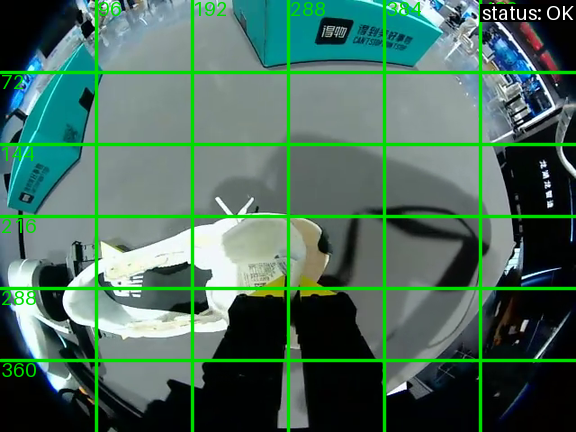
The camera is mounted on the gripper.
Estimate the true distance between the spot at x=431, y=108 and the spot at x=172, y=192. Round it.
Roughly 19 in.

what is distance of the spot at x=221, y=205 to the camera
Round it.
Maybe 8 in.

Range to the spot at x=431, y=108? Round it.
Somewhere near 11 in.

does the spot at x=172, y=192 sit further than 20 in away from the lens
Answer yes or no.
No.

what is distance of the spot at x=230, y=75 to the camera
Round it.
It's roughly 9 in from the lens.

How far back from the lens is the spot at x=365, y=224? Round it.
I'd estimate 9 in.

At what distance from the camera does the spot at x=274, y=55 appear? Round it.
The spot at x=274, y=55 sits about 9 in away.

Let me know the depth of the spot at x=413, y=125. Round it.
Somewhere near 10 in.

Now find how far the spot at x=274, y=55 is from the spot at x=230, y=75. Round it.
Roughly 3 in in a straight line.

